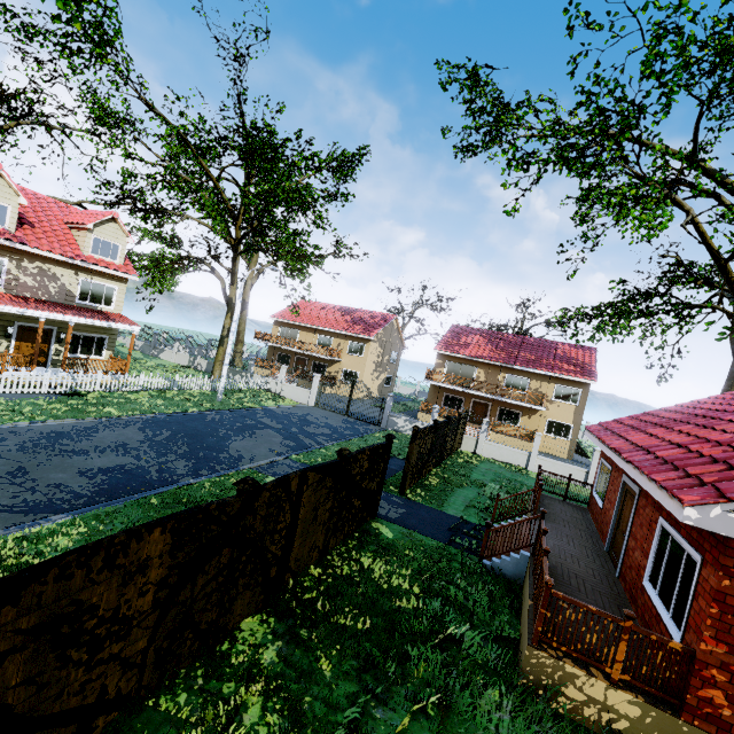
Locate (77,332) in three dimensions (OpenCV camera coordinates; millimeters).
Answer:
(-16102, -1945, 20406)

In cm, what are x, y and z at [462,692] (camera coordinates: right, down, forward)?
(141, 478, 540)

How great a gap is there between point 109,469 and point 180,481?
79.8 inches

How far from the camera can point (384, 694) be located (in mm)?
5340

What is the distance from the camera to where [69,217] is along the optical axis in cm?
2089

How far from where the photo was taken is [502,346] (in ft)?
114

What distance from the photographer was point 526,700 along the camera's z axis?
575 cm

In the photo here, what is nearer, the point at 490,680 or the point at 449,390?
the point at 490,680

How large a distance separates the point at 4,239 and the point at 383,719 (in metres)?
23.4

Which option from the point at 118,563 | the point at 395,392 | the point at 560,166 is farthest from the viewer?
the point at 395,392

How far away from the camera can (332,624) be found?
21.2ft

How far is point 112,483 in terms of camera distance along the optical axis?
1017 centimetres

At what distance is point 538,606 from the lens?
250 inches

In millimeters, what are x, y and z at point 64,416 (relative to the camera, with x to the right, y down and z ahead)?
(-11856, 1957, 14398)

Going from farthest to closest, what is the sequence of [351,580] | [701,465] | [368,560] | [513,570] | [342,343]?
[342,343] > [513,570] > [368,560] > [351,580] > [701,465]

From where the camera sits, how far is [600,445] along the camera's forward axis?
11.2 metres

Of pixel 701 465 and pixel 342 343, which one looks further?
pixel 342 343

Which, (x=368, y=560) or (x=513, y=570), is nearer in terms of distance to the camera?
(x=368, y=560)

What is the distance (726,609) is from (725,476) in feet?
5.79

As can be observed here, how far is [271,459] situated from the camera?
1491 cm

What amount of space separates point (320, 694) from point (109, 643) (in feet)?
9.52

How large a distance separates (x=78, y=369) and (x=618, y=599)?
25.7m

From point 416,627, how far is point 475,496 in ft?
29.7
